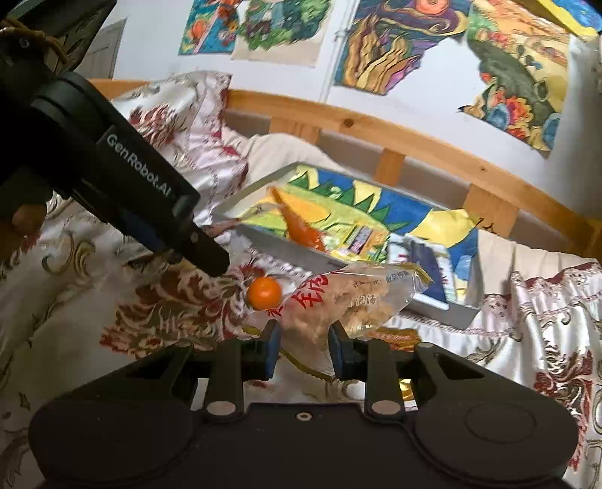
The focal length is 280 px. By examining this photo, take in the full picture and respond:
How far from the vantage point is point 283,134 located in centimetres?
55.5

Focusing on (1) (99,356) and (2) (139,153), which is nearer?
(2) (139,153)

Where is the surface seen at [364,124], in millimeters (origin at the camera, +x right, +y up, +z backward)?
(121, 272, -511)

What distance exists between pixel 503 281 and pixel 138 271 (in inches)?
18.82

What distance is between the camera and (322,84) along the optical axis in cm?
57.3

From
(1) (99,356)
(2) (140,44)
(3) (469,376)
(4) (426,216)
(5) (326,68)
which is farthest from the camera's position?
(2) (140,44)

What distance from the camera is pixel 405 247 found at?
1.267 feet

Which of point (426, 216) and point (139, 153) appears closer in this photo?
point (139, 153)

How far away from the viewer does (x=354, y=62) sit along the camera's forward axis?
52.0 centimetres

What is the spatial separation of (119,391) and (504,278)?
0.46 metres

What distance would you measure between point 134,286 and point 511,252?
1.793ft

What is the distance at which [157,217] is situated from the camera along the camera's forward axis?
9.9 centimetres

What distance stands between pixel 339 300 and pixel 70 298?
0.733 ft

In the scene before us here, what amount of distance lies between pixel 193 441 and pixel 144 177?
0.09 meters

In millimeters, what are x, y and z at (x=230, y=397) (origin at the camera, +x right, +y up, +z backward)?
(-17, -32, -59)

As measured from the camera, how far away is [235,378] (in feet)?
0.22

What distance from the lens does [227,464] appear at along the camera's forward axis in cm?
3.9

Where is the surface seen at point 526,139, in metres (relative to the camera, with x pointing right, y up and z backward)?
(0.484, 0.261, -0.426)

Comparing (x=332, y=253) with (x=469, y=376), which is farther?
(x=332, y=253)

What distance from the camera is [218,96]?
54.1 centimetres

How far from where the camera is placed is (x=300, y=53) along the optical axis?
55.6 centimetres

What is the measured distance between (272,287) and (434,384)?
0.22m

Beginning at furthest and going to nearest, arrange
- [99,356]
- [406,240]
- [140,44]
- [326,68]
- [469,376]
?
[140,44], [326,68], [406,240], [99,356], [469,376]
